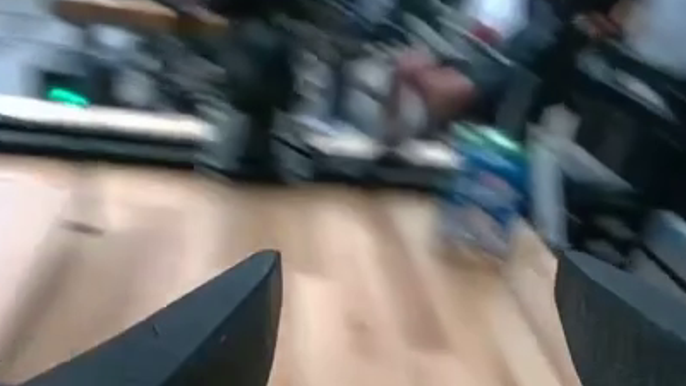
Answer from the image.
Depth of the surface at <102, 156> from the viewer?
About 70.9 centimeters from the camera.
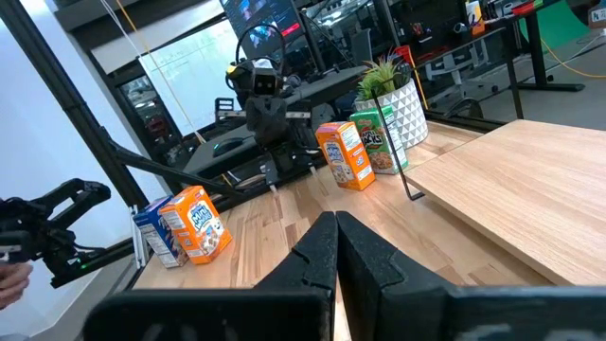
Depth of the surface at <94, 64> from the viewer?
About 279.0 centimeters from the camera.
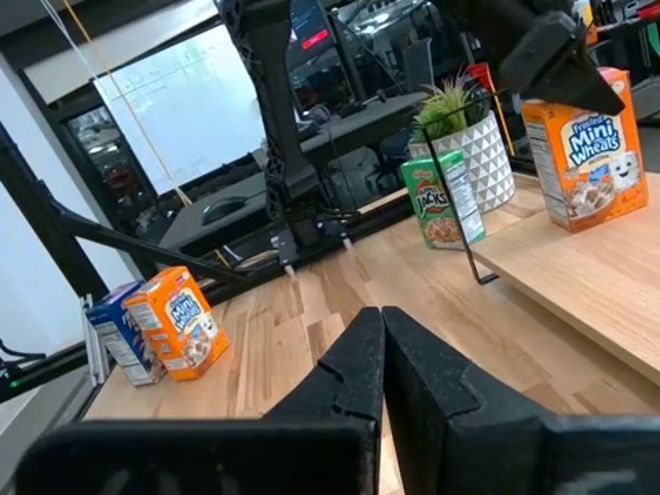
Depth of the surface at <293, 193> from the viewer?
About 69.9 centimeters from the camera.
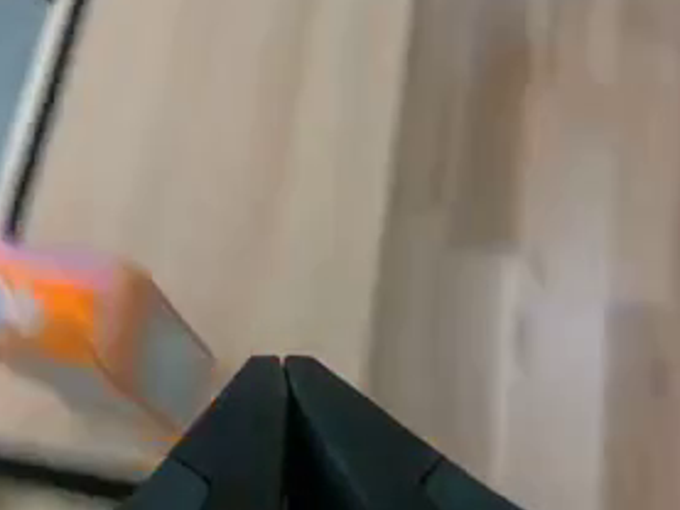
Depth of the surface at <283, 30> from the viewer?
About 45.8 centimeters from the camera.
